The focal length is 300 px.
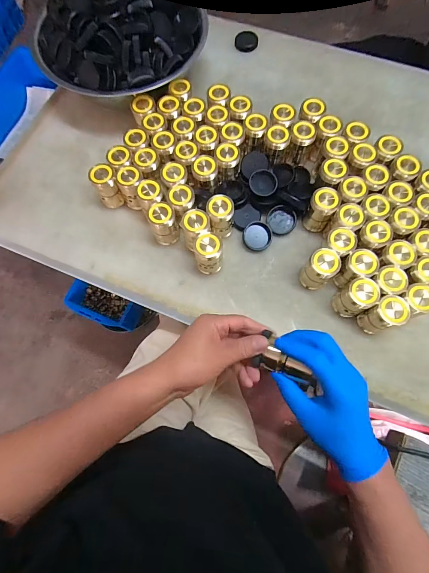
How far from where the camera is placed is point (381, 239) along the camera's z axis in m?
0.394

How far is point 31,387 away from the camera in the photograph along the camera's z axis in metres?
1.120

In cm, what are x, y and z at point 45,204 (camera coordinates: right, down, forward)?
(-27.3, -13.2, 47.9)

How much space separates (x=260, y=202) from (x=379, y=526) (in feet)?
1.353

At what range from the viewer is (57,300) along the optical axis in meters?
1.298

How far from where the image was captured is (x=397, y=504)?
293 mm

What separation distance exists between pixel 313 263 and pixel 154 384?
24.4cm

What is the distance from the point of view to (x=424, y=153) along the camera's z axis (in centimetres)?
48.4

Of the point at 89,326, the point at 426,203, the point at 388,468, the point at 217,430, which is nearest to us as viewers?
the point at 388,468

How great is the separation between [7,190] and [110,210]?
180mm

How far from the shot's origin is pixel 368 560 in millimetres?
309

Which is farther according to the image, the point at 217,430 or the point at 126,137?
the point at 217,430

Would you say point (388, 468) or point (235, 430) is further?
point (235, 430)

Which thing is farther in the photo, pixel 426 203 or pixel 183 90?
pixel 183 90

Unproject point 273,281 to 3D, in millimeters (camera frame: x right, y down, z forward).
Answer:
(88, -7, 438)

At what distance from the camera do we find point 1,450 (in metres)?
0.287

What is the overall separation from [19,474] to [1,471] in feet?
0.052

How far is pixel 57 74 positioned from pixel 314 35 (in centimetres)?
178.3

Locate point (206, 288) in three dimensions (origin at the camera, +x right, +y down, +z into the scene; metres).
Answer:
(-0.012, 0.002, 0.439)

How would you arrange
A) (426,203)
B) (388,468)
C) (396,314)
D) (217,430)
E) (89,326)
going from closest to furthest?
1. (388,468)
2. (396,314)
3. (426,203)
4. (217,430)
5. (89,326)

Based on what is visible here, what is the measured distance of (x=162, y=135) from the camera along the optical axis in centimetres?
44.5

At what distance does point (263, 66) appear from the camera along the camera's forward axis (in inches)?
21.89

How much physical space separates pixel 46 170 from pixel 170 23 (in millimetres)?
309
